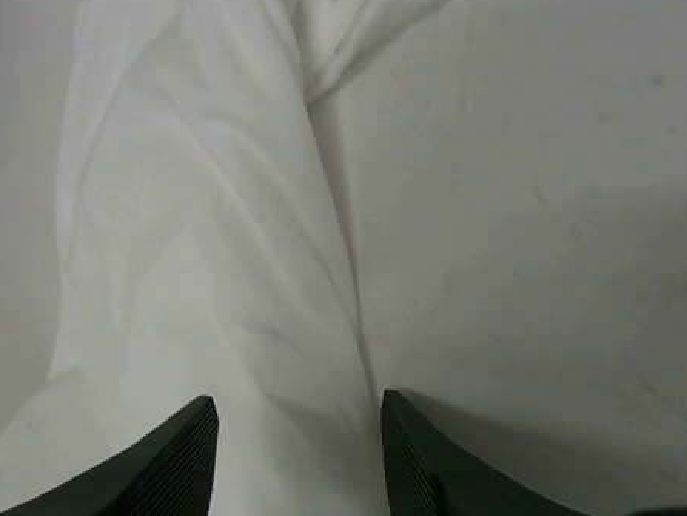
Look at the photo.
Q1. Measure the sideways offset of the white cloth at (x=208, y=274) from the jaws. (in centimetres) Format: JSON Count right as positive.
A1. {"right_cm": -2.8}

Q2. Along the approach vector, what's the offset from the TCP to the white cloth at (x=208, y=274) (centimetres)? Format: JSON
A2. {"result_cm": 4.9}

